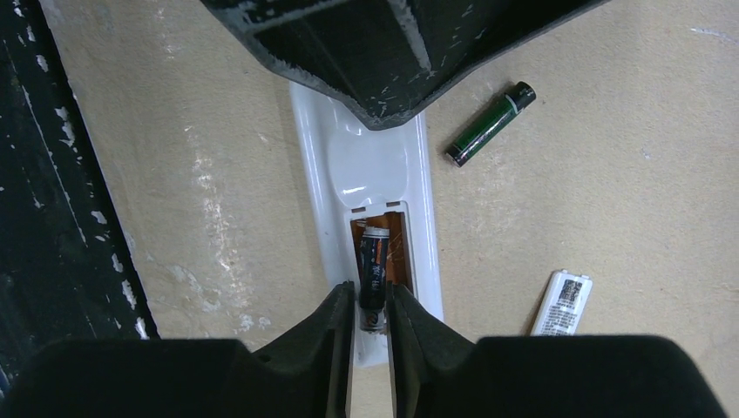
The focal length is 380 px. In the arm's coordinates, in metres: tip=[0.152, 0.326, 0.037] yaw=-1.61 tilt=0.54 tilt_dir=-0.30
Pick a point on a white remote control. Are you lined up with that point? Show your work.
White remote control: at (366, 166)
Going straight down, the gripper lands at: (371, 280)
Error right in the picture: about -0.002 m
Error up in the picture: about 0.044 m
Picture right, in the arm's axes = (cos(yaw), sin(yaw)) = (cos(-1.61), sin(-1.61)) = (-0.039, -0.999)
Picture up, in the arm's axes = (-sin(yaw), cos(yaw)) = (0.999, -0.039)
Move = error right * picture right + error up * picture up = -0.002 * (-0.039, -0.999) + 0.044 * (0.999, -0.039) = (0.044, 0.000) m
Target = tip + move = (0.152, 0.326) + (0.044, 0.000) = (0.196, 0.326) m
Distance to move = sqrt(0.044^2 + 0.000^2) = 0.044 m
Lined up (within 0.02 m)? 0.044 >= 0.02, so no
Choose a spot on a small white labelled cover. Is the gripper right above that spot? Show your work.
Small white labelled cover: at (561, 305)
Going straight down, the gripper lands at: (371, 280)
Error right in the picture: about 0.101 m
Error up in the picture: about -0.032 m
Picture right, in the arm's axes = (cos(yaw), sin(yaw)) = (cos(-1.61), sin(-1.61)) = (-0.039, -0.999)
Picture up, in the arm's axes = (-sin(yaw), cos(yaw)) = (0.999, -0.039)
Move = error right * picture right + error up * picture up = 0.101 * (-0.039, -0.999) + (-0.032) * (0.999, -0.039) = (-0.036, -0.100) m
Target = tip + move = (0.152, 0.326) + (-0.036, -0.100) = (0.116, 0.226) m
Distance to move = sqrt((-0.036)^2 + (-0.100)^2) = 0.106 m
Lined up (within 0.02 m)? 0.106 >= 0.02, so no
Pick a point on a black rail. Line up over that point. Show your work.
Black rail: at (53, 219)
Going straight down, the gripper lands at: (371, 280)
Error right in the picture: about -0.123 m
Error up in the picture: about 0.023 m
Picture right, in the arm's axes = (cos(yaw), sin(yaw)) = (cos(-1.61), sin(-1.61)) = (-0.039, -0.999)
Picture up, in the arm's axes = (-sin(yaw), cos(yaw)) = (0.999, -0.039)
Move = error right * picture right + error up * picture up = -0.123 * (-0.039, -0.999) + 0.023 * (0.999, -0.039) = (0.028, 0.122) m
Target = tip + move = (0.152, 0.326) + (0.028, 0.122) = (0.180, 0.448) m
Distance to move = sqrt(0.028^2 + 0.122^2) = 0.125 m
Lined up already (within 0.02 m)? 0.125 >= 0.02, so no
